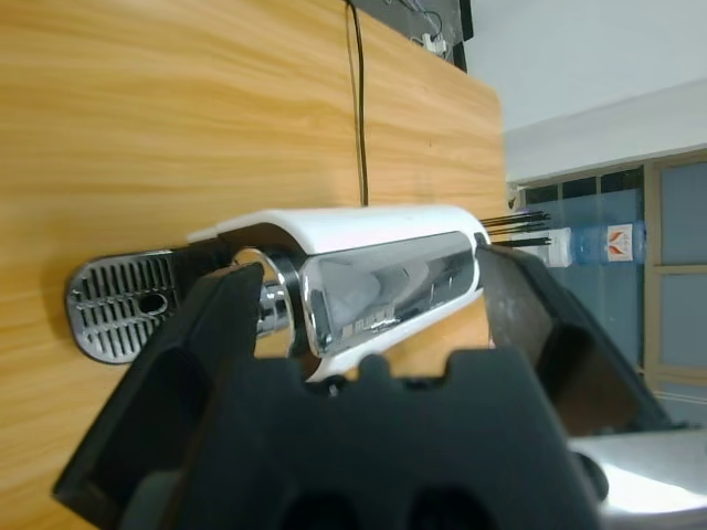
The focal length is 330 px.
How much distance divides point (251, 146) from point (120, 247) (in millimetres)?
167

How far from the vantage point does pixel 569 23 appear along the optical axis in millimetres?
2076

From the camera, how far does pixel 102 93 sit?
0.852 feet

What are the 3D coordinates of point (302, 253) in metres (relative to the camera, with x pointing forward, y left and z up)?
(0.158, 0.028, 0.016)

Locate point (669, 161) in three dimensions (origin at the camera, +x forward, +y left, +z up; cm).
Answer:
(232.7, -224.6, 90.6)

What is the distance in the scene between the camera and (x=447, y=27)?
2.14 m

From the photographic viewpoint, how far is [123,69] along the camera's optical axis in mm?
270

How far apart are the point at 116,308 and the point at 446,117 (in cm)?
66.0

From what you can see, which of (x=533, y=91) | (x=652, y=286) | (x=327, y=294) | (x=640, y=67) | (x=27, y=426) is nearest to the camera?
(x=327, y=294)

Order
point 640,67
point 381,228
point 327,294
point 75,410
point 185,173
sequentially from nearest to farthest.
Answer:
point 327,294, point 381,228, point 75,410, point 185,173, point 640,67

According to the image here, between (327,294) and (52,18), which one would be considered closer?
(327,294)

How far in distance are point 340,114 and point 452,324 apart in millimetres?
458

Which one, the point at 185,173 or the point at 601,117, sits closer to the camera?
the point at 185,173

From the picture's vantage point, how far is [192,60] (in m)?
0.31

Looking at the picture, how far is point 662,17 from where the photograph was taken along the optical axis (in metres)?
1.81

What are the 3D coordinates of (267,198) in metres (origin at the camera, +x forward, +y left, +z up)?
(0.372, 0.105, 0.100)

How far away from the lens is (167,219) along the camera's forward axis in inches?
11.68

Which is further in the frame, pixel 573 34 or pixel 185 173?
pixel 573 34

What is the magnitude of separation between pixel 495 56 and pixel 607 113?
864 mm

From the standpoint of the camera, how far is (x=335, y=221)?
17.9cm

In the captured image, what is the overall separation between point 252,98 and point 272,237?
26.5 centimetres

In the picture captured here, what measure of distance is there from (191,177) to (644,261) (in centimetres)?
329.4

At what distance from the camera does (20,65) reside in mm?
221
